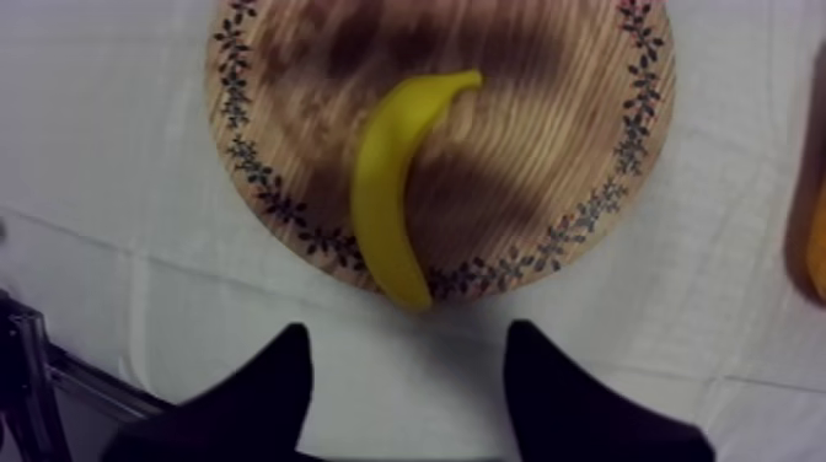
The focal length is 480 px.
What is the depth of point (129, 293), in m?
0.340
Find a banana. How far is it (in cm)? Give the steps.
Pixel: (408, 111)
Edge pixels: (381, 289), (429, 77)
Span in the image = sqrt((429 - 381)^2 + (289 - 77)^2) = 217 px
Actual span: about 12.7 cm
Depth = focal length * actual span / span in the image = 480 * 12.7 / 217 = 28.1 cm
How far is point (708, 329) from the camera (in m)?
0.303
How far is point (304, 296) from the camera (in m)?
0.324
